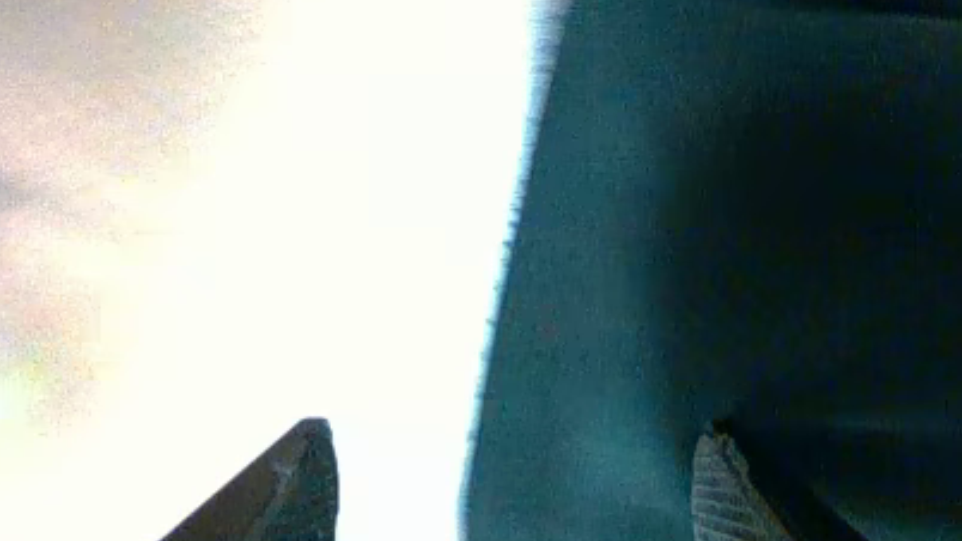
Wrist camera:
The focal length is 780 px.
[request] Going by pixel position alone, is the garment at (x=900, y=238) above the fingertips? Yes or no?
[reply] Yes.
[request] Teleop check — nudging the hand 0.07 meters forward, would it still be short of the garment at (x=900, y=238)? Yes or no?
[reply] no
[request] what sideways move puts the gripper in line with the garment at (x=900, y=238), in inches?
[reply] Roughly 2.4 inches right.
